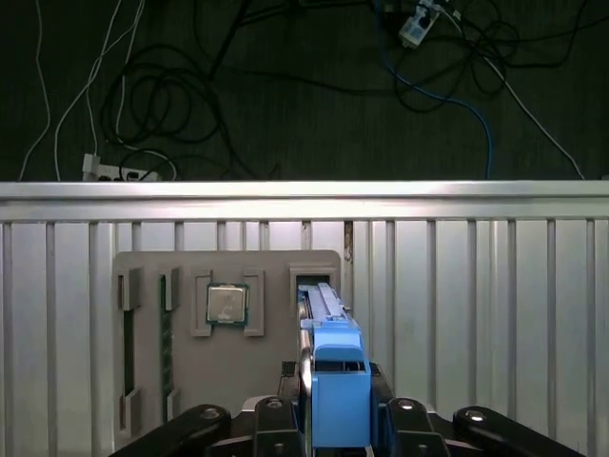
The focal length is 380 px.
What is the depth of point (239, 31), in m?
1.191
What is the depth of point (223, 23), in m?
1.191
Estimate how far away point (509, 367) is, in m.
0.364
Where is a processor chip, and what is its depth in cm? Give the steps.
Position in the image: (226, 299)
Endpoints: (226, 323), (228, 283)
Size in the image = √((228 - 226)² + (323 - 283)²) = 40 px
Physical size ≈ 3.6 cm
Distance from the camera = focal length × physical size / size in the image = 380 × 3.6 / 40 = 34.2 cm
